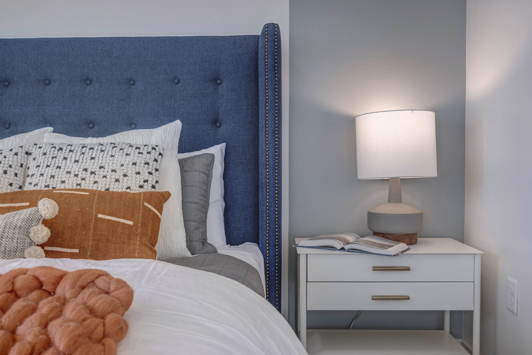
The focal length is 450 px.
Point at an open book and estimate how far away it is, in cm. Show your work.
Location: (356, 243)
Endpoints: (297, 245), (409, 248)
Apparent size = sqrt((409 - 297)^2 + (248 - 245)^2) = 112 px
Actual size: about 41.4 cm
Depth = focal length * actual size / apparent size = 450 * 41.4 / 112 = 166.3 cm
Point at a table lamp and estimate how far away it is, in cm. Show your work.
Location: (394, 163)
Endpoints: (396, 111), (396, 240)
Apparent size = 240 - 111 = 129 px
Actual size: about 48.8 cm
Depth = focal length * actual size / apparent size = 450 * 48.8 / 129 = 170.2 cm
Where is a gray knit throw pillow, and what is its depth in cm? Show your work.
Location: (95, 167)
Endpoints: (27, 167), (158, 167)
Apparent size = 158 - 27 = 131 px
Actual size: about 43.7 cm
Depth = focal length * actual size / apparent size = 450 * 43.7 / 131 = 150.1 cm
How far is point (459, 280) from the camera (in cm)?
161.3
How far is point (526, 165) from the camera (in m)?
1.517
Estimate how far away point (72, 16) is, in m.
1.971
